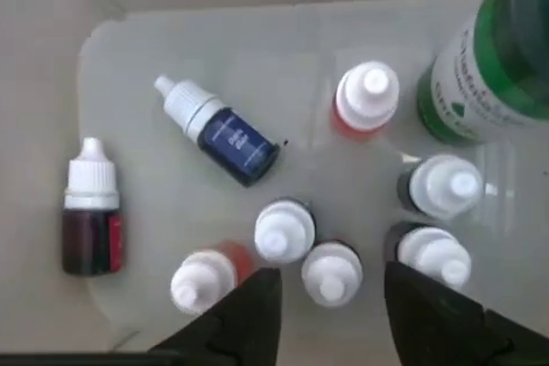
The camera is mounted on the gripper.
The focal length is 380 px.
> Which of the taller green-topped bottle at (548, 60) or the small white-capped bottle at (331, 268) could a straight wire from the camera reach only using the longer length?
the small white-capped bottle
> From the camera's view, does putting your hand on the left side of the small white-capped bottle at (331, 268) and pushing move the small white-capped bottle at (331, 268) toward the small dark-labelled bottle at (92, 220)?
no
> To make the taller green-topped bottle at (548, 60)'s bounding box enclose the small white-capped bottle at (331, 268) as well, do you extend it on the right or left side?
left
> Of the small white-capped bottle at (331, 268) and the taller green-topped bottle at (548, 60), is the small white-capped bottle at (331, 268) the one that isn't nearer the camera?
yes
> Seen from the camera, which direction should I sweep my arm to get from the taller green-topped bottle at (548, 60) over to the small dark-labelled bottle at (92, 220): left or right?
left
